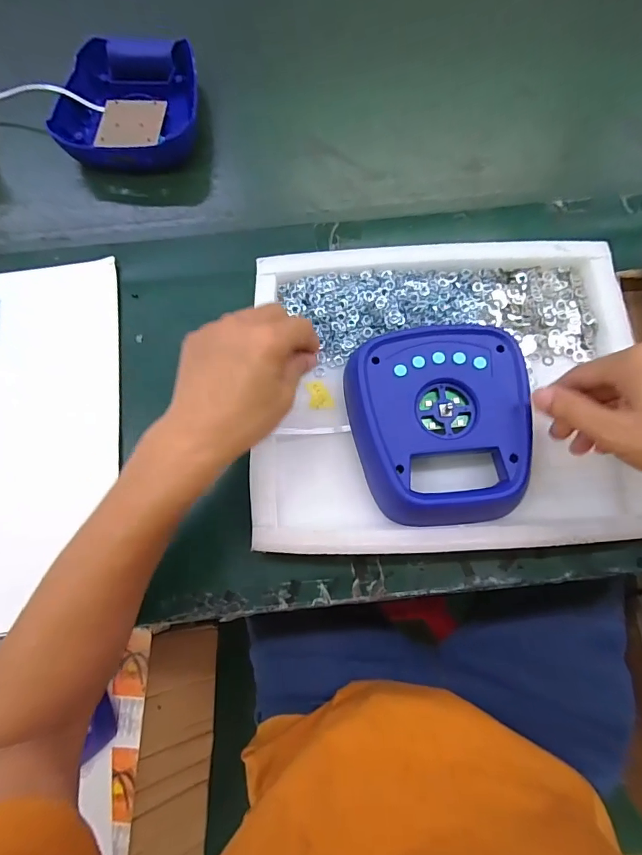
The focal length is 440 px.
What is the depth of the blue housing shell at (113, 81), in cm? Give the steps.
Edge pixels: (46, 121), (198, 121)
Actual span ≈ 18.6 cm
Span in pixels = 198 - 46 = 152 px
Distance from the camera = focal length * actual span / span in pixels = 440 * 18.6 / 152 = 53.8 cm
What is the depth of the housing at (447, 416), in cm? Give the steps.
Edge pixels: (437, 325), (437, 526)
Actual span ≈ 18.1 cm
Span in pixels = 526 - 325 = 201 px
Distance from the camera = focal length * actual span / span in pixels = 440 * 18.1 / 201 = 39.6 cm
